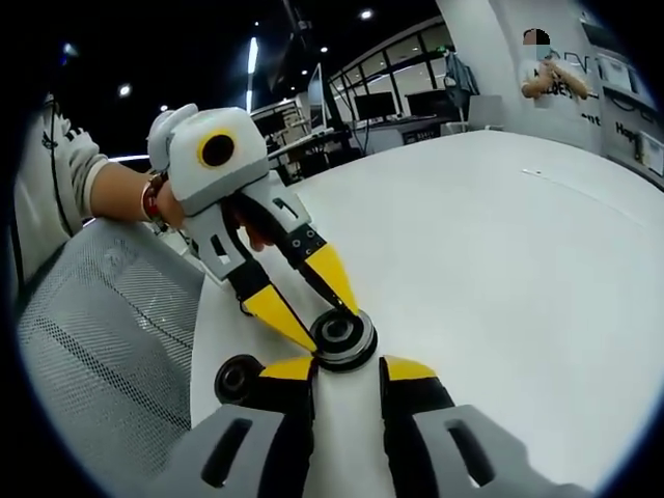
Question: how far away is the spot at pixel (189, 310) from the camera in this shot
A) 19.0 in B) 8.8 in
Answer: B

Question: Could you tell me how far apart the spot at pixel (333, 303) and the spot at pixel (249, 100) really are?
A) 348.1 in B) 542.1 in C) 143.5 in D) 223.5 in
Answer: D

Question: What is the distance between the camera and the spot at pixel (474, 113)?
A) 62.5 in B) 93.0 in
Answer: A

